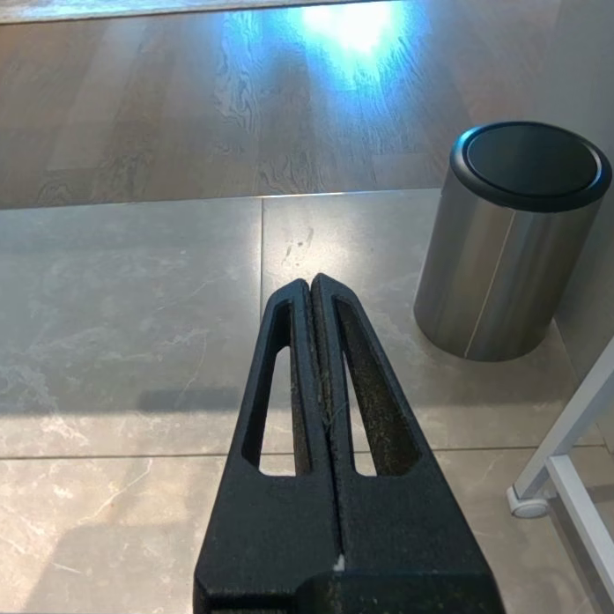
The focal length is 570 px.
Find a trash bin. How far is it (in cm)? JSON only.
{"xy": [528, 181], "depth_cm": 71.7}
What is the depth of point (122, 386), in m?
0.91
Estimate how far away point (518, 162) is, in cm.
74.2
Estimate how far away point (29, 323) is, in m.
1.00
